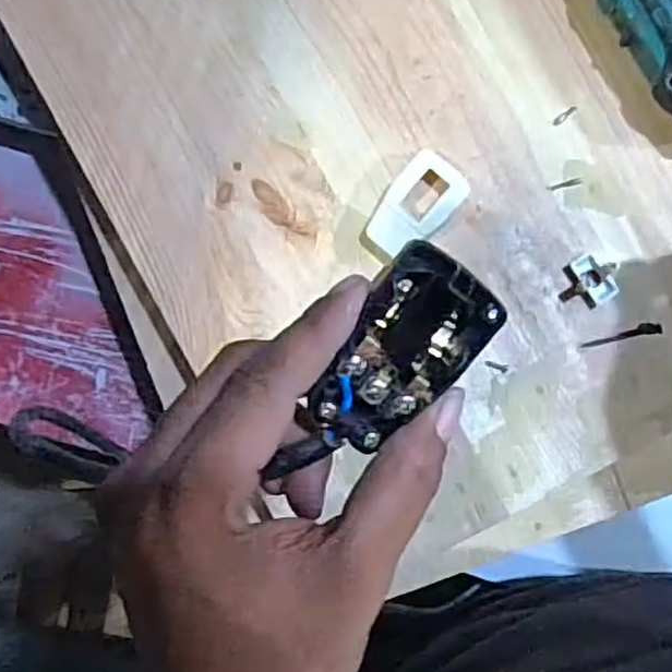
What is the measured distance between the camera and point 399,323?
0.737 feet

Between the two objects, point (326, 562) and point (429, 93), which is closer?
point (326, 562)

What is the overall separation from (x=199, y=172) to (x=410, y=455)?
32.9 centimetres

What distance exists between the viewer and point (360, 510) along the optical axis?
20.4cm

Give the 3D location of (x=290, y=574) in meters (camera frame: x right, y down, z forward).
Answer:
(-0.011, 0.062, 0.191)

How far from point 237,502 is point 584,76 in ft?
1.246

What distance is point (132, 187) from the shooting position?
0.494m

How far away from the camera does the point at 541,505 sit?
19.41 inches

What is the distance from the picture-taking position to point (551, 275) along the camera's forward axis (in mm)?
452

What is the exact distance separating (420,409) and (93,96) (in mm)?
371

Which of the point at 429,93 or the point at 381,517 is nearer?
the point at 381,517

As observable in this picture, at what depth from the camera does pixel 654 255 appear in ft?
1.449

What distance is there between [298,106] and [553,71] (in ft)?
0.522

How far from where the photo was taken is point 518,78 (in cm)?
45.9

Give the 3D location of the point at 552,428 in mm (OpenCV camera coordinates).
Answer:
(136, 58, 452)

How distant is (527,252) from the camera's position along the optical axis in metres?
0.455

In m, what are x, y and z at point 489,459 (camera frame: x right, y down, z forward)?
(0.097, 0.078, 0.457)

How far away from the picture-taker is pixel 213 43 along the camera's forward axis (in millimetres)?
489

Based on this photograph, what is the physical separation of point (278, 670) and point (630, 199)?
36.7cm

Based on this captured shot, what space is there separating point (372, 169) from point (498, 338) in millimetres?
131
